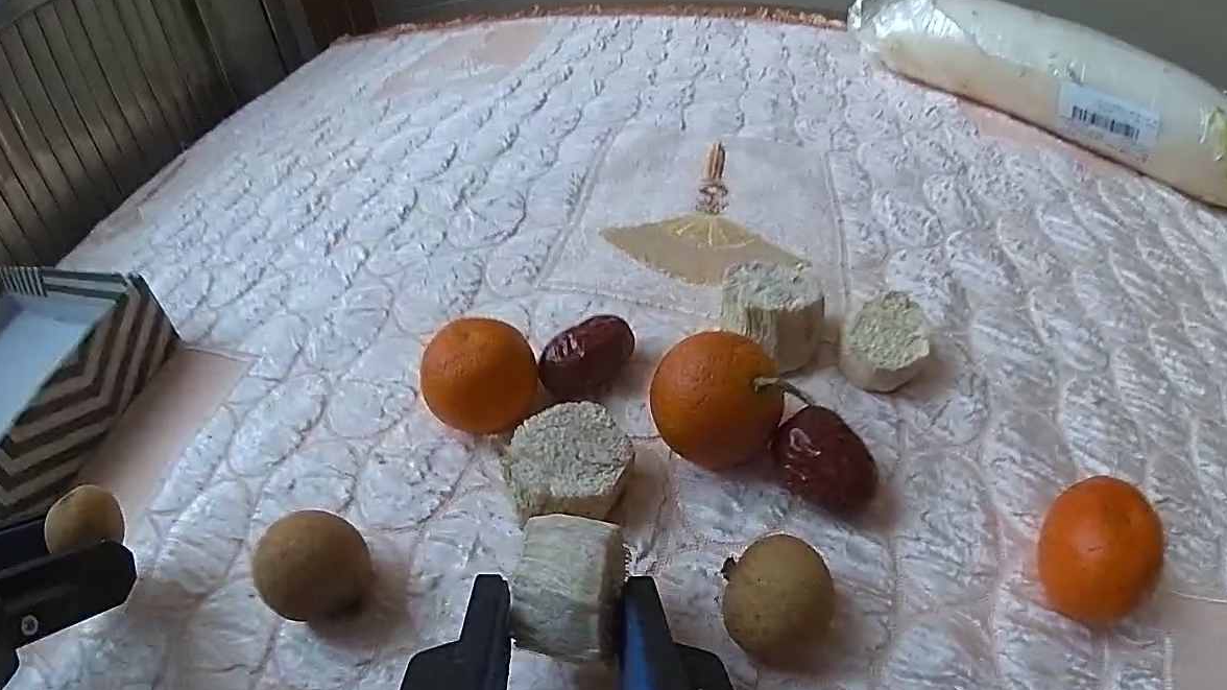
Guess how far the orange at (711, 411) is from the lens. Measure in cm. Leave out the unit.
14.2
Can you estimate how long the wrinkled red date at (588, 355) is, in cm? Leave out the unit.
2.9
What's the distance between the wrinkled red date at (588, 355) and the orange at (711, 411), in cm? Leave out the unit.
4.5
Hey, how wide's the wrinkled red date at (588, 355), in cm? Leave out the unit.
1.9
